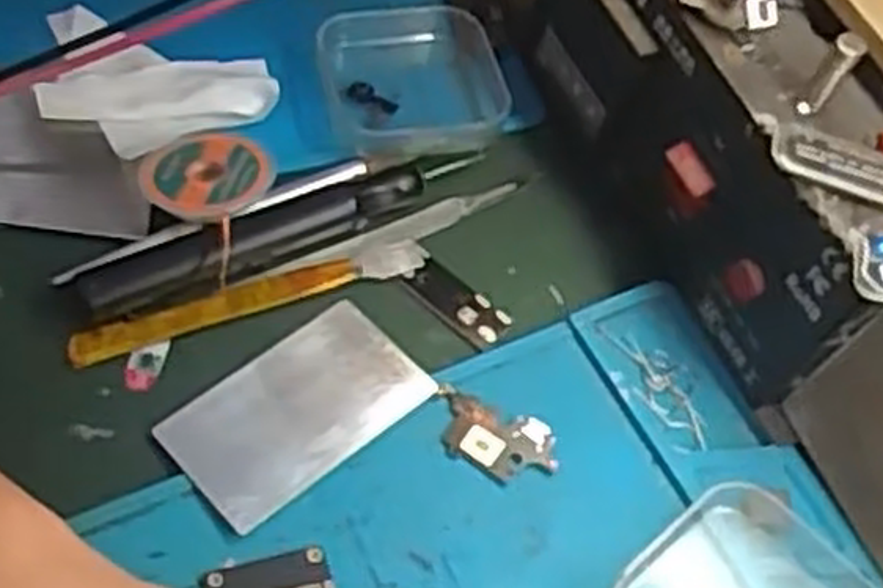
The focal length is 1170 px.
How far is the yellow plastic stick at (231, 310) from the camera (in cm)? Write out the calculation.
Endpoints: (67, 355), (358, 264)
Real size ≈ 9.9 cm
Size in pixels = √((358 - 67)² + (355 - 264)²) = 305 px
Depth = focal length × real size / size in pixels = 1170 × 9.9 / 305 = 38.0 cm
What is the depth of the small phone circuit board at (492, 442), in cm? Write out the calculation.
Endpoints: (445, 429), (558, 466)
Real size ≈ 3.6 cm
Size in pixels = √((558 - 445)² + (466 - 429)²) = 119 px
Depth = focal length × real size / size in pixels = 1170 × 3.6 / 119 = 35.4 cm
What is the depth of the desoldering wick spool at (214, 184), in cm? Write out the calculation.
Endpoints: (137, 178), (274, 178)
Real size ≈ 4.6 cm
Size in pixels = 274 - 137 = 137 px
Depth = focal length × real size / size in pixels = 1170 × 4.6 / 137 = 39.3 cm
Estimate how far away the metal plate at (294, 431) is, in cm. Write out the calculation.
Endpoints: (192, 485), (390, 339)
Real size ≈ 7.6 cm
Size in pixels = √((390 - 192)² + (485 - 339)²) = 246 px
Depth = focal length × real size / size in pixels = 1170 × 7.6 / 246 = 36.1 cm
